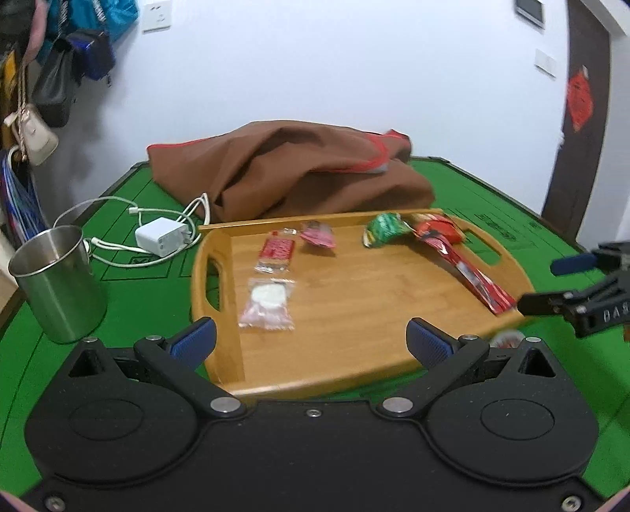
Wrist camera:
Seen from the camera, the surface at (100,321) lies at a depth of 0.240 m.
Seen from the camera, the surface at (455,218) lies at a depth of 0.406 m.
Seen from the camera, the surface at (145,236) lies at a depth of 0.340 m.
